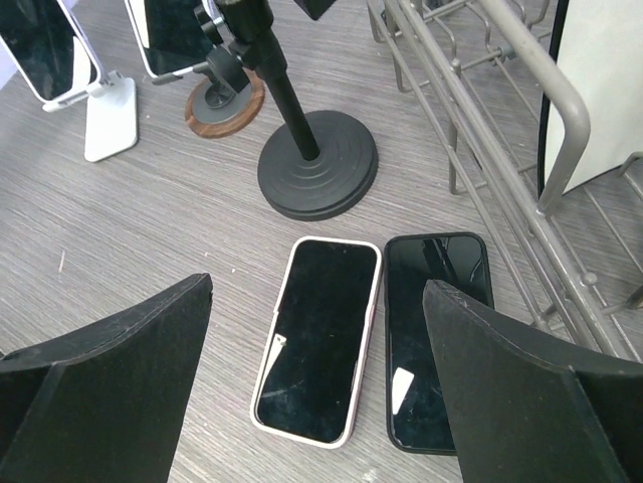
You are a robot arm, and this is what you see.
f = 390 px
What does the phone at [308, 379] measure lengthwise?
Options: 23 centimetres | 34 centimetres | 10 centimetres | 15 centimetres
15 centimetres
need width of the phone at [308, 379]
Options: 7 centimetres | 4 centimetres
7 centimetres
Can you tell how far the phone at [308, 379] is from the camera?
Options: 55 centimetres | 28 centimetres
28 centimetres
